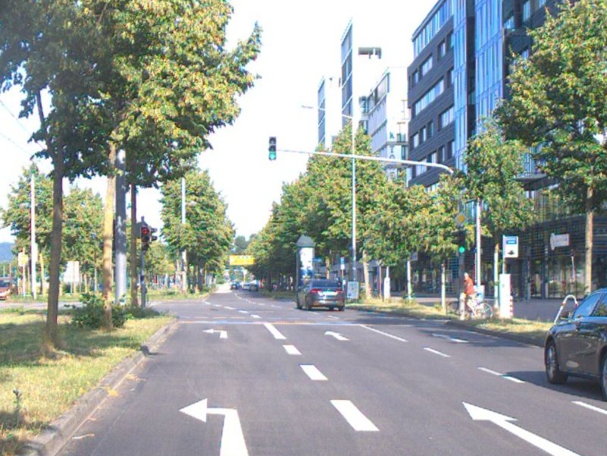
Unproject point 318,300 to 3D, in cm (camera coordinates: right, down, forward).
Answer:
(68, 319, 5615)

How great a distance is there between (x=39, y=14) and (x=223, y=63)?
12374mm

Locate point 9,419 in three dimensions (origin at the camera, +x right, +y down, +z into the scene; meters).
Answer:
(-2.70, 1.67, 11.06)

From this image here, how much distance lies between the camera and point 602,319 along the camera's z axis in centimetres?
1648

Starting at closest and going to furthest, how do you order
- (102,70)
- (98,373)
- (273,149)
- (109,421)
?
(109,421) < (98,373) < (102,70) < (273,149)

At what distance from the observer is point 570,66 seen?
30192 millimetres

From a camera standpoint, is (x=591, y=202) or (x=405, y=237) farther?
(x=405, y=237)

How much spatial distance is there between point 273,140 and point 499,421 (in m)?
31.4

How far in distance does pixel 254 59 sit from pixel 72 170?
1180 cm

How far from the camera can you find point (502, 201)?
39556 mm

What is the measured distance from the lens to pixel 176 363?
21.4m

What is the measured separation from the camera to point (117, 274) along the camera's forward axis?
34175 mm

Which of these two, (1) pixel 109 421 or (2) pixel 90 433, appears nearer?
(2) pixel 90 433

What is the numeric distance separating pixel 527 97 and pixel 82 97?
46.6 ft

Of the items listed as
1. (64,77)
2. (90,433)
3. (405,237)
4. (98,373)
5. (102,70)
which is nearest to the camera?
(90,433)

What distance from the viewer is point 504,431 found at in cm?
1249

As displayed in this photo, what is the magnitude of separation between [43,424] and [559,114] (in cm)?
2273

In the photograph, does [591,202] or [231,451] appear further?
[591,202]

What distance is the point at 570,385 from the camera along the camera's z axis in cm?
1802

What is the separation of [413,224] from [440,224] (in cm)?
896

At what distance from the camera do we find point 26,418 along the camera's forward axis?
11119 mm

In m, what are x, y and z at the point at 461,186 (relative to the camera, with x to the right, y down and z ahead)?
(5.24, -1.32, 41.17)

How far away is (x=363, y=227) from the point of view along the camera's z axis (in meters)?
75.0
